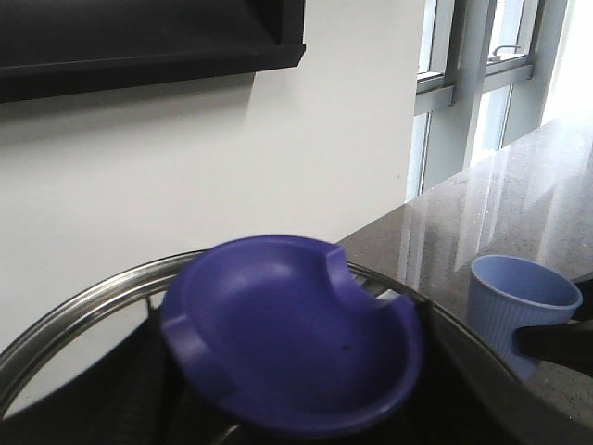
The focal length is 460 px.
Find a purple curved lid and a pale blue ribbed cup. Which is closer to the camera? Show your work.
Purple curved lid: pixel (274, 334), depth ≈ 10.2 cm
Pale blue ribbed cup: pixel (538, 292), depth ≈ 41.7 cm
Depths: 10.2 < 41.7
Answer: purple curved lid
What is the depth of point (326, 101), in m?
0.620
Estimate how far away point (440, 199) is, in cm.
88.9
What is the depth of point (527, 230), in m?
0.779
